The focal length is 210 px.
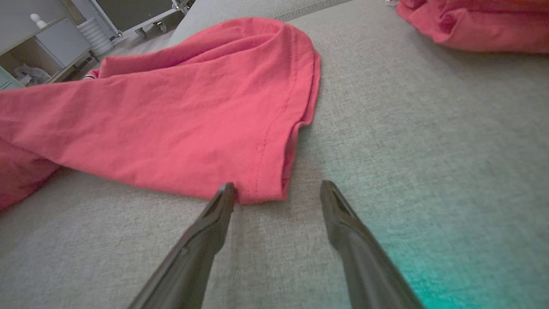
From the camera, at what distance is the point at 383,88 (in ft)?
0.410

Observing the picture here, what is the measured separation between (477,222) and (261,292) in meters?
0.085

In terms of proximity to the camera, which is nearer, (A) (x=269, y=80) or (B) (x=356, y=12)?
(A) (x=269, y=80)

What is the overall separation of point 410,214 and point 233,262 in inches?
2.98

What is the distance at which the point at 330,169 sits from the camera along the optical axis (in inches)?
4.07

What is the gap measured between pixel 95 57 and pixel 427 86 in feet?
10.867

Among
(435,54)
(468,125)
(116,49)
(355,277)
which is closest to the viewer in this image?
(355,277)

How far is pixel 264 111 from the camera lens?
132 mm

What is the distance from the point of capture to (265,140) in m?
0.113

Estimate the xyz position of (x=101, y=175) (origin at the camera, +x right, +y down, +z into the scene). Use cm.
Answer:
(-11.0, 0.3, 13.0)

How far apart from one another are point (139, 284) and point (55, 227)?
3.71 inches

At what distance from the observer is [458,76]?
11.5cm

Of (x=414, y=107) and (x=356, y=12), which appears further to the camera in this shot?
(x=356, y=12)

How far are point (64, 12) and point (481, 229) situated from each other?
3841 millimetres

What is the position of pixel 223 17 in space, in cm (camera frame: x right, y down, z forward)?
(-11.2, -33.5, 45.2)

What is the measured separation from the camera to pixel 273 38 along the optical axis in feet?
0.506

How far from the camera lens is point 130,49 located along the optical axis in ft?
7.143

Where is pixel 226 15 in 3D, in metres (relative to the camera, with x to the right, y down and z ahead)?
(-0.106, -0.338, 0.451)

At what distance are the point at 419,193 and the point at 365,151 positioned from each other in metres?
0.030

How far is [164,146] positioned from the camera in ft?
0.441

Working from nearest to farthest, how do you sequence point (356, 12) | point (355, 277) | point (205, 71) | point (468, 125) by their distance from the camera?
1. point (355, 277)
2. point (468, 125)
3. point (205, 71)
4. point (356, 12)

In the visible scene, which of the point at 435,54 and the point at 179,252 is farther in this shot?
the point at 435,54

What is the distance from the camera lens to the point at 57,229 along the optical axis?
0.133 metres
